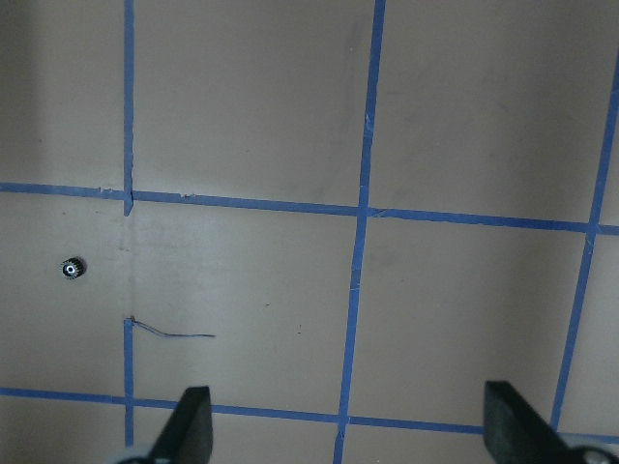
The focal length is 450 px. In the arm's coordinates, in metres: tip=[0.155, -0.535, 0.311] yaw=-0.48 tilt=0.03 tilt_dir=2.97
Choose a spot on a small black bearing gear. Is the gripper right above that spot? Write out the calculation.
Small black bearing gear: pixel (73, 268)
Spot straight below the gripper: (333, 249)
Error right in the picture ~ -0.277 m
Error up in the picture ~ -0.012 m
Picture right, in the arm's axes = (cos(yaw), sin(yaw)) = (cos(-0.48), sin(-0.48)) = (0.887, -0.462)
Picture up, in the arm's axes = (-sin(yaw), cos(yaw)) = (0.462, 0.887)
Move = error right * picture right + error up * picture up = -0.277 * (0.887, -0.462) + (-0.012) * (0.462, 0.887) = (-0.251, 0.117) m
New position = tip + move = (0.155, -0.535) + (-0.251, 0.117) = (-0.096, -0.418) m
Distance to move = sqrt((-0.251)**2 + 0.117**2) = 0.277 m
Lined up (within 0.02 m)? 0.277 >= 0.02, so no
